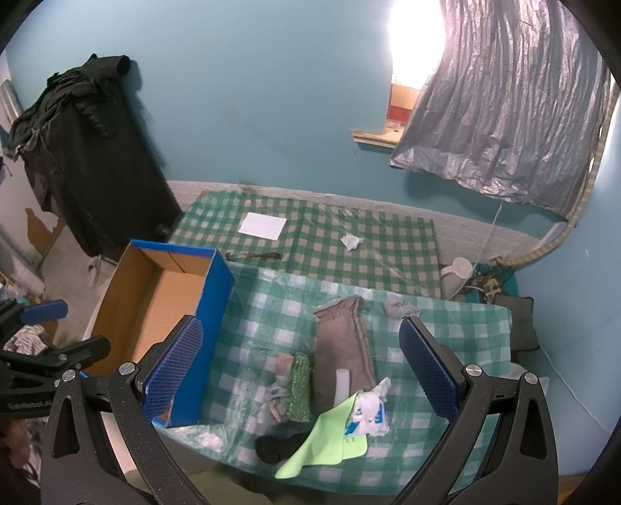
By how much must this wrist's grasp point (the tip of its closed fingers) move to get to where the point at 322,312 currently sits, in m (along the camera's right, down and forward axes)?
(0.034, 0.059, 0.242)

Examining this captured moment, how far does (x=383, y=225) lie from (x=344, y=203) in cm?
19.6

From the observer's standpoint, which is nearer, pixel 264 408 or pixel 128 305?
pixel 264 408

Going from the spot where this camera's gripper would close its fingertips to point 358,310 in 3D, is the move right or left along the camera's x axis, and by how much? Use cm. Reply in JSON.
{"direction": "right", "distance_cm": 9.5}

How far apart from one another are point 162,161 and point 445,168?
1304 mm

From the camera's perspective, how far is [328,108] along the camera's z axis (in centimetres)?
69.1

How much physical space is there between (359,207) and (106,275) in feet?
5.709

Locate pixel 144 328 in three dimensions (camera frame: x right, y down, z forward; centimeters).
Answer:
(-33.4, 16.6, 41.6)

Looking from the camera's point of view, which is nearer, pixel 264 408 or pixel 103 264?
pixel 264 408

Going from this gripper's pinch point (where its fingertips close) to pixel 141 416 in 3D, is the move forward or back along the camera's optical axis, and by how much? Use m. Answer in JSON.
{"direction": "back", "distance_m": 0.086}

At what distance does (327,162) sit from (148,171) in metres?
0.909

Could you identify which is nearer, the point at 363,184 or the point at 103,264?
the point at 363,184

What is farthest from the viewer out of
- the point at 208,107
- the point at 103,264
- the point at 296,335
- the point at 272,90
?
the point at 103,264

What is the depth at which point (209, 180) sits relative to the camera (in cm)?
111.4

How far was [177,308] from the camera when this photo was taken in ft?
1.453

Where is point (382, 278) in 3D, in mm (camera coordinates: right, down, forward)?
(297, 97, 833)

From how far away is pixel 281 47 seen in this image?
21.08 inches

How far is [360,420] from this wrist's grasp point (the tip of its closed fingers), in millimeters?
278

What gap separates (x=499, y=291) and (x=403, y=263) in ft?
2.553

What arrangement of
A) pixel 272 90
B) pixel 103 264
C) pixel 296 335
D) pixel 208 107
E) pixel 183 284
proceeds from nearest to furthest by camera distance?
pixel 296 335, pixel 183 284, pixel 272 90, pixel 208 107, pixel 103 264

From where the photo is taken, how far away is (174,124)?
84.8 centimetres

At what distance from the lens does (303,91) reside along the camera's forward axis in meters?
0.658

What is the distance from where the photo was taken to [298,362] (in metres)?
0.329

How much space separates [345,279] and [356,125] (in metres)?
0.540

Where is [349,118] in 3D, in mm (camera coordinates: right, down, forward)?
(163, -446, 705)

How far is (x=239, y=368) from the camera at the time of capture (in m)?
0.376

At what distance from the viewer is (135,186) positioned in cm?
94.8
